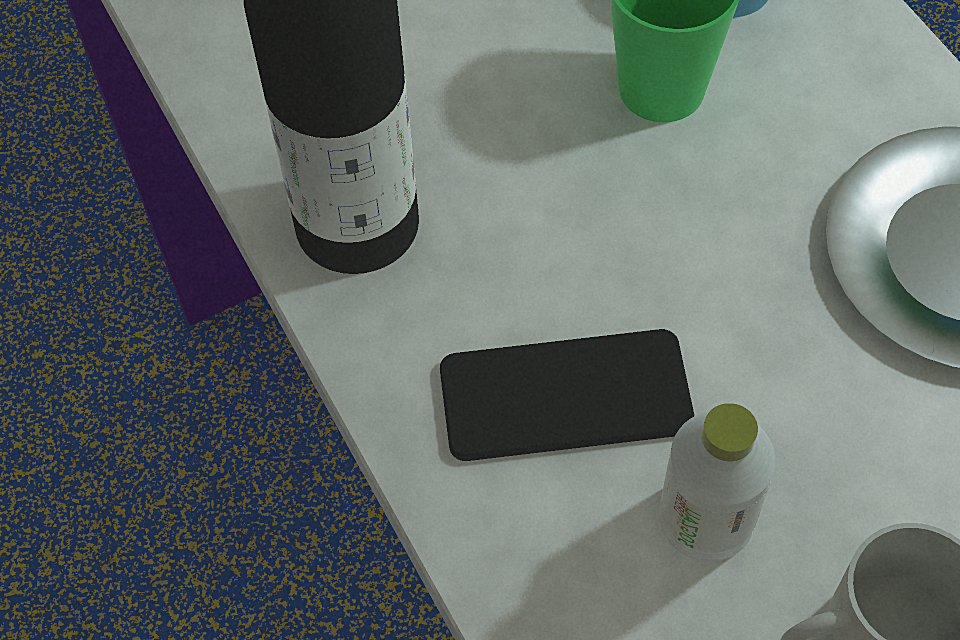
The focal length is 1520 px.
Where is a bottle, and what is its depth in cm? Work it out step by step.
Location: (716, 483)
Opposite edges: (668, 465), (764, 497)
Size in the image = sqrt((764 - 668)^2 + (497 - 465)^2) = 101 px
True size: about 5.7 cm
Distance = focal length * true size / size in the image = 1520 * 5.7 / 101 = 85.8 cm
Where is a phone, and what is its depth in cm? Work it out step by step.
Location: (564, 394)
Opposite edges: (444, 408), (686, 380)
Size in the image = sqrt((686 - 444)^2 + (408 - 380)^2) = 244 px
True size: about 16.0 cm
Distance = focal length * true size / size in the image = 1520 * 16.0 / 244 = 99.7 cm
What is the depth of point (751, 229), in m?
1.07
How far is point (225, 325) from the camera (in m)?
1.91
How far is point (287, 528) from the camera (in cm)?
177.1
